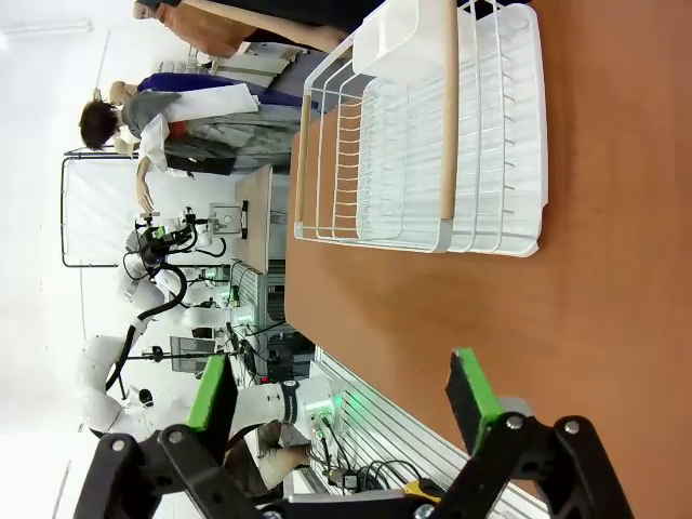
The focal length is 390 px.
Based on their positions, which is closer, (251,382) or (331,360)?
(331,360)

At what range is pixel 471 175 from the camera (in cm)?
50.1

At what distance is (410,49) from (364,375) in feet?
1.927

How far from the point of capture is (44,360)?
3.432 meters

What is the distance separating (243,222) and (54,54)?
359.5cm

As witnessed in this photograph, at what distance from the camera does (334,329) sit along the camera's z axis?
910mm

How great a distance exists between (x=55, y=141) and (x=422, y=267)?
460.1cm

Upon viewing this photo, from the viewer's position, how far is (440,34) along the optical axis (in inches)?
14.57

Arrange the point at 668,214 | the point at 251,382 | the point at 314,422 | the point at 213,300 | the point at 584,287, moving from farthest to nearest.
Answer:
1. the point at 213,300
2. the point at 251,382
3. the point at 314,422
4. the point at 584,287
5. the point at 668,214

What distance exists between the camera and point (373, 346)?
2.408ft

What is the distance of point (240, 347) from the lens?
233.7cm

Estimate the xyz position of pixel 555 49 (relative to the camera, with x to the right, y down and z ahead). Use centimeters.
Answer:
(24.2, -25.4, 36.1)

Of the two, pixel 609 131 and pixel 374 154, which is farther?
pixel 374 154

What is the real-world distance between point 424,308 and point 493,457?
51.3cm

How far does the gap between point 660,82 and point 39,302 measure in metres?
4.898

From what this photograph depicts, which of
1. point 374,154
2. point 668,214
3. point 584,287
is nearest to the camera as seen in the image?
point 668,214

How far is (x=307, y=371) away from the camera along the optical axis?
228.8 cm

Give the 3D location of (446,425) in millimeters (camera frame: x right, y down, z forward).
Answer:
(143, 229, 525)

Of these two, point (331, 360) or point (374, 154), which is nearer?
point (374, 154)

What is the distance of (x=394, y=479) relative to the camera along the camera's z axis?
76.7cm

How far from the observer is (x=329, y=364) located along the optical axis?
1074mm

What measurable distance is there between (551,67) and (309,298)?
0.846 meters

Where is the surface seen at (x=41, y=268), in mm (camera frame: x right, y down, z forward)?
(-3371, 15, 3406)
